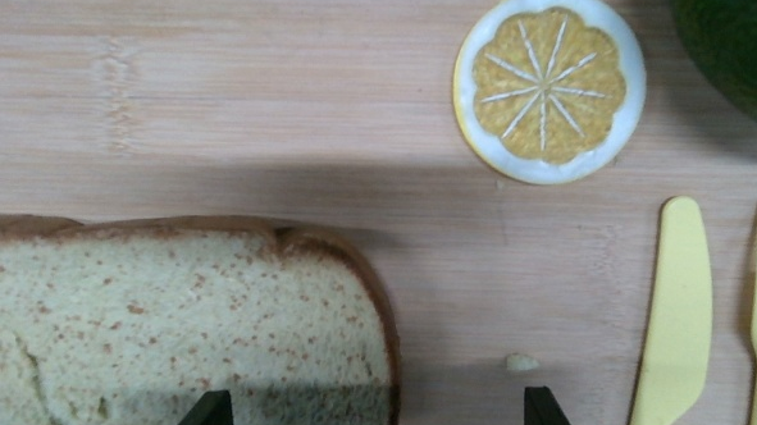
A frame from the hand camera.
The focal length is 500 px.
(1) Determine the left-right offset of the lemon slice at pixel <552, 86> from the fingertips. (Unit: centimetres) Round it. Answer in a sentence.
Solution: Laterally, the lemon slice at pixel <552, 86> lies away from the gripper tips by 5 cm to the right.
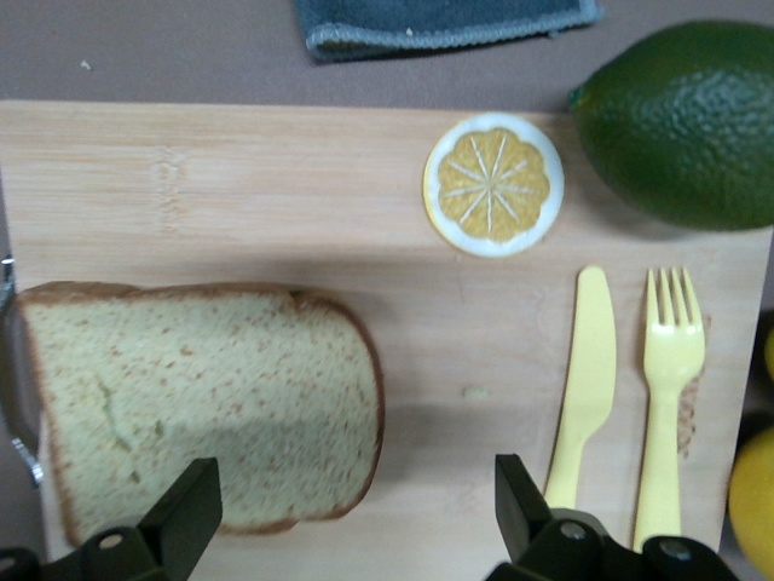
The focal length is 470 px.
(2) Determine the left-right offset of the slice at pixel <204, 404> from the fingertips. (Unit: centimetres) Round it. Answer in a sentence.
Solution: Laterally, the slice at pixel <204, 404> lies away from the gripper tips by 7 cm to the left.
